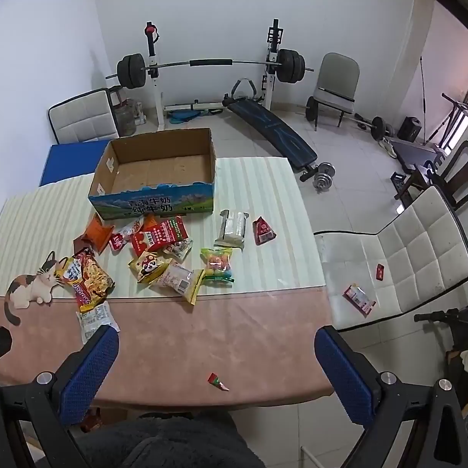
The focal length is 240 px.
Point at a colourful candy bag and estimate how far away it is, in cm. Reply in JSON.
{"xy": [217, 257], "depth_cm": 53.5}
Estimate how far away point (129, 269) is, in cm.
55.1
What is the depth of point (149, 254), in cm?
53.2
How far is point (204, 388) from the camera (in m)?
0.43
